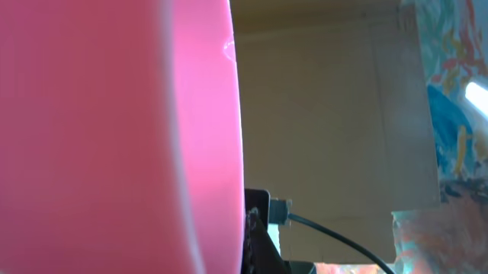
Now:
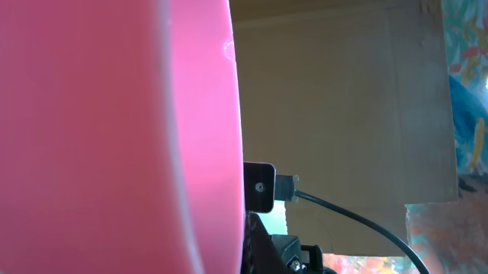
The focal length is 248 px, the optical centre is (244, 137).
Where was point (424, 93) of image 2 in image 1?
[405, 104]
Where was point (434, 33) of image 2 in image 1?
[411, 48]
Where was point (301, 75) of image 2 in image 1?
[288, 88]
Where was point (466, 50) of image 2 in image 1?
[445, 61]
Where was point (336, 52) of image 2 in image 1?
[321, 66]
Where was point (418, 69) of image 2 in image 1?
[398, 82]
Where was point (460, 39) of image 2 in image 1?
[439, 51]
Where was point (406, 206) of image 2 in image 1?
[393, 214]
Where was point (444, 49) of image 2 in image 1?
[421, 63]
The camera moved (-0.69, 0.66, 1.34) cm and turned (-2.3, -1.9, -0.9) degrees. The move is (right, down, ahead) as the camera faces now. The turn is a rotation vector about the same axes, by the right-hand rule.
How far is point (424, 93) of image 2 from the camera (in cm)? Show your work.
Same point in image 1: (405, 104)
Lens distortion: small
With the camera's turn undone = (405, 104) rotated by (2.3, 1.9, 0.9) degrees = (419, 96)
Disparity in x = 419 - 424 = -5 px, too small to triangulate
Estimated depth: about 63.6 cm
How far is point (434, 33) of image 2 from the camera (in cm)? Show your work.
Same point in image 1: (411, 48)
Lens distortion: small
With the camera's turn undone = (411, 48) rotated by (2.3, 1.9, 0.9) degrees = (427, 37)
Disparity in x = 427 - 434 = -7 px, too small to triangulate
Estimated depth: about 62.5 cm
